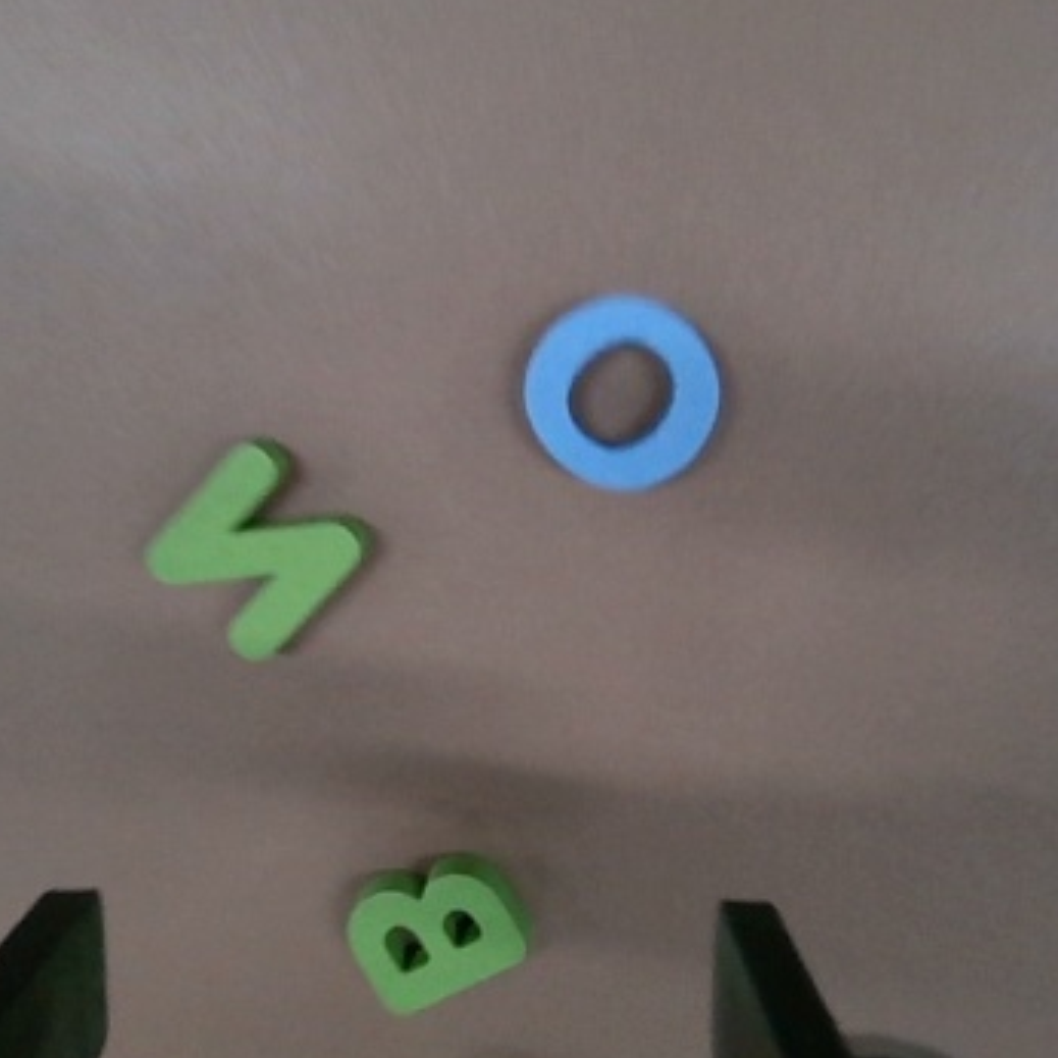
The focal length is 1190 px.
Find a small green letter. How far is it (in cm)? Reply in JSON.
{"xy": [429, 937], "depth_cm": 22.5}
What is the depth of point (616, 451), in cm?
20.4
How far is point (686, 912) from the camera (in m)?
0.23
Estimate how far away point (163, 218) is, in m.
0.21
